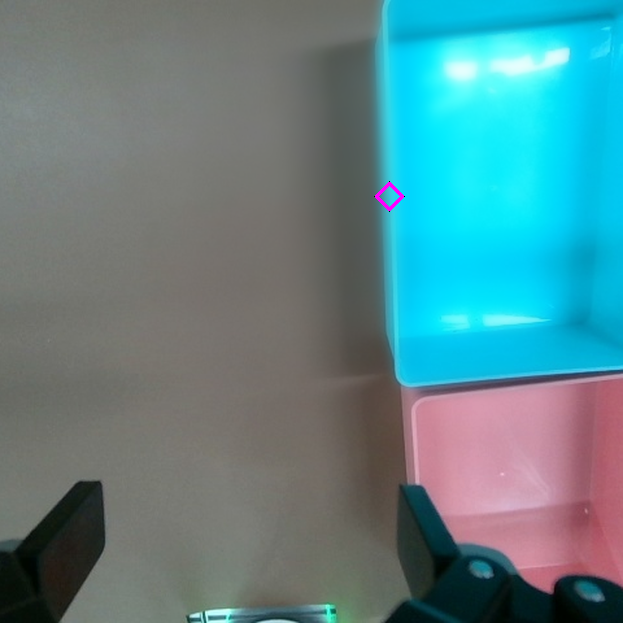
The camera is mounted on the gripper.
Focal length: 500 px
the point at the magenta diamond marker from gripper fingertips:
301 millimetres
